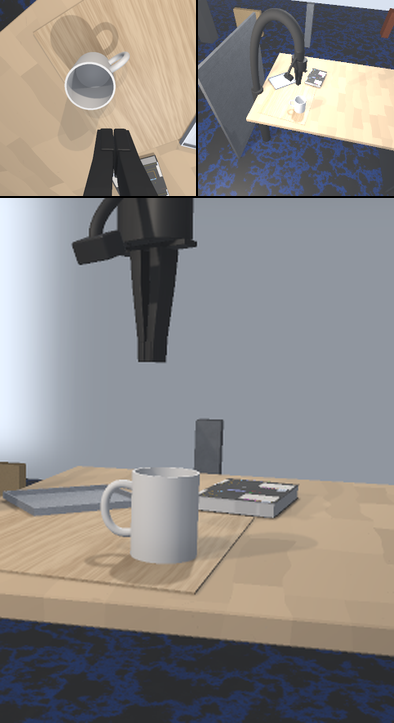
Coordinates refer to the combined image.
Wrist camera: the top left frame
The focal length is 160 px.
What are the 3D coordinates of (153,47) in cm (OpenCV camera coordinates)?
(10.5, -9.6, 30.0)

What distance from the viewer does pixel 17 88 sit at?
1.133 ft

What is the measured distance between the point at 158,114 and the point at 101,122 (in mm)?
131

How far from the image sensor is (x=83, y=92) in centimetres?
29.9

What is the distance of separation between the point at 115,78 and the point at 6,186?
0.47 meters

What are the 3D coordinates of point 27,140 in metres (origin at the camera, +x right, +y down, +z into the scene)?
(-0.183, 0.110, 0.405)

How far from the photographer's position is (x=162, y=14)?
0.28 m

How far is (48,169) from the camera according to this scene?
0.45 metres

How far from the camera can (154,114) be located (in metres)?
0.36

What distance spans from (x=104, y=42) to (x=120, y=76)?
0.246ft

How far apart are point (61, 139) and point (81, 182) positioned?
0.16 metres

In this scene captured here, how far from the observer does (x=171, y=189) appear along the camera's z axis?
18.24 inches

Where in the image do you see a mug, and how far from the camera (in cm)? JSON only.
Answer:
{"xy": [93, 79], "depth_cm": 32.5}

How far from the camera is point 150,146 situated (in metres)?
0.40

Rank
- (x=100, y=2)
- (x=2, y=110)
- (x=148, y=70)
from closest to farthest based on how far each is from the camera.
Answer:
(x=100, y=2)
(x=148, y=70)
(x=2, y=110)

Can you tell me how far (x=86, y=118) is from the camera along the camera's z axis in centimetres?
37.2

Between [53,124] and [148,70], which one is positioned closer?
[148,70]

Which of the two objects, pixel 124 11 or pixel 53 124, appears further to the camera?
pixel 53 124
